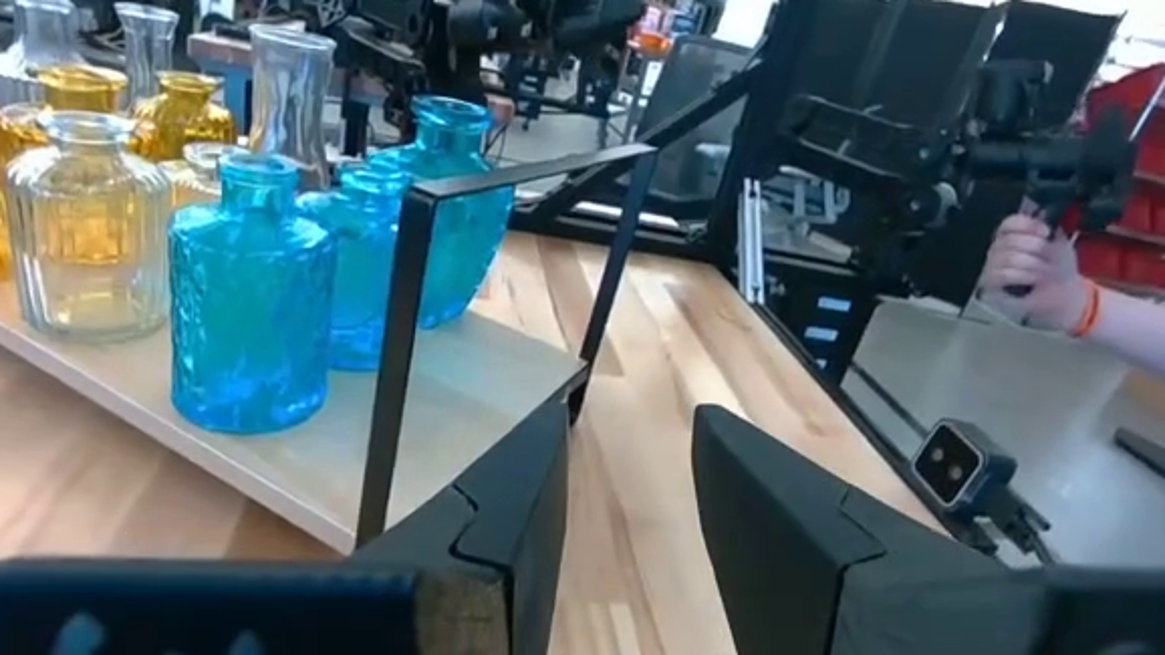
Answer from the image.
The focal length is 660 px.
Operator: If the outermost teal vase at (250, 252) were pushed sideways toward the image's nearest edge, would it go left or right? Answer in JSON.
Robot: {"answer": "left"}
Operator: Is the outermost teal vase lost if only the left half of the frame is kept? Answer in JSON.
Robot: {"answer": "no"}
